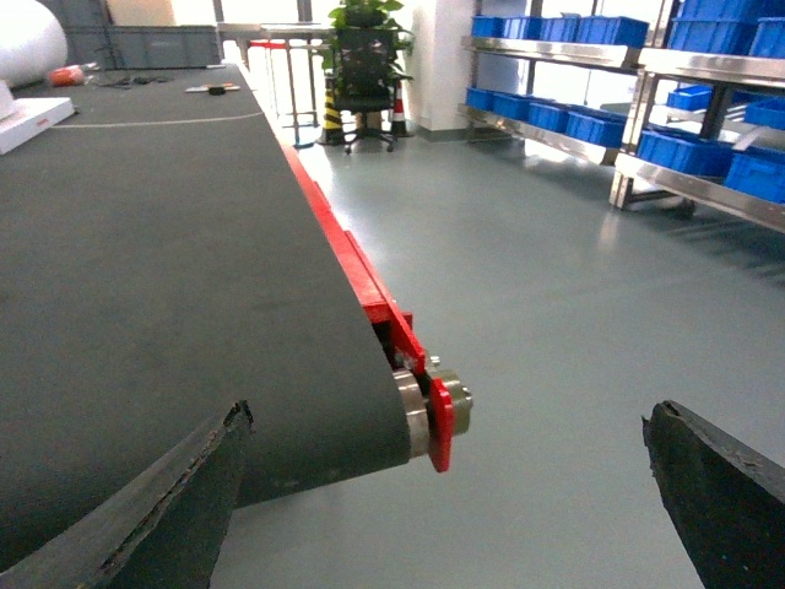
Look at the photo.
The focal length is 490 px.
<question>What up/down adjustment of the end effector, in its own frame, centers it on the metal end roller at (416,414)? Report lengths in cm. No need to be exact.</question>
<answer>Move the gripper 23 cm down.</answer>
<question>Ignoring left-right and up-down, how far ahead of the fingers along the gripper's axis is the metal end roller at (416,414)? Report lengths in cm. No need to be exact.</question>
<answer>Roughly 26 cm ahead of the tips.</answer>
